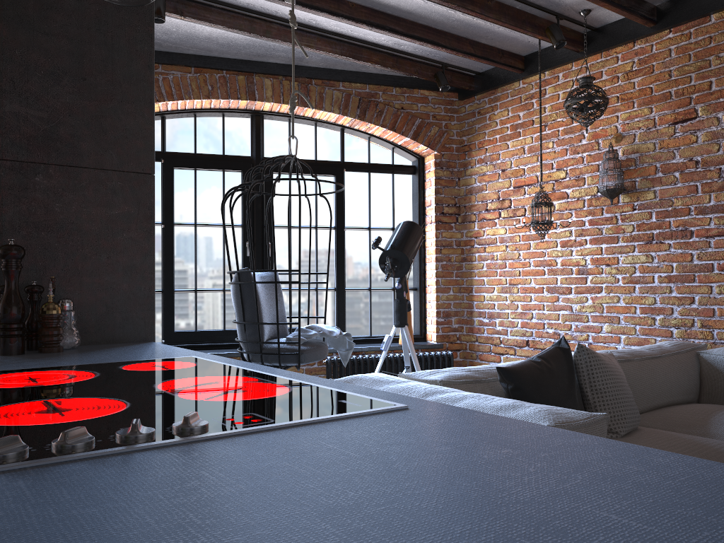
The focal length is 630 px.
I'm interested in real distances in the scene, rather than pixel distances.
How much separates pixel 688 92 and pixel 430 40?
5.33ft

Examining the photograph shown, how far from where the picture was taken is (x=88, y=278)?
5.80ft

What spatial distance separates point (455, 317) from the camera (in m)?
5.30

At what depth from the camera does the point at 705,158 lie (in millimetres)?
3692

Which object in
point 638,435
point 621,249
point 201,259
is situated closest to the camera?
point 638,435

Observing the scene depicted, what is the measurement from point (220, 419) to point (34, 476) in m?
0.23

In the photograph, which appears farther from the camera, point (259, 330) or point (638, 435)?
point (259, 330)

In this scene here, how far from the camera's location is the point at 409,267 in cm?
416

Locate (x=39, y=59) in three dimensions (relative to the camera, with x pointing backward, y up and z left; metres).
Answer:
(-1.70, 0.59, 0.88)

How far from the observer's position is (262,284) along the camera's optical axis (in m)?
3.48

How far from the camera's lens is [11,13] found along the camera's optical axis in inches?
65.7

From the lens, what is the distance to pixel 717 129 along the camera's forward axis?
3.64 metres

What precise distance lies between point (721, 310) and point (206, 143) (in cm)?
4101

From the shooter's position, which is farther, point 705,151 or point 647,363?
point 705,151

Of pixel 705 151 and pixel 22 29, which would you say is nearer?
pixel 22 29

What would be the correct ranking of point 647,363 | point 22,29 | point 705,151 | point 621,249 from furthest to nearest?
point 621,249
point 705,151
point 647,363
point 22,29

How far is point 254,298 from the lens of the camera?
3274 millimetres

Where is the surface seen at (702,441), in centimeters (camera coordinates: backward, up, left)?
(-243, -64, -132)

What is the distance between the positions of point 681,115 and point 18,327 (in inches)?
148

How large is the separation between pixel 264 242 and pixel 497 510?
186 inches

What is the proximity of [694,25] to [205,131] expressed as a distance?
40.7 m

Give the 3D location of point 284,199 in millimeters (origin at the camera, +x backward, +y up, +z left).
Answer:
(-42649, 5158, 5266)

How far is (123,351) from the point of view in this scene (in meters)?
1.58
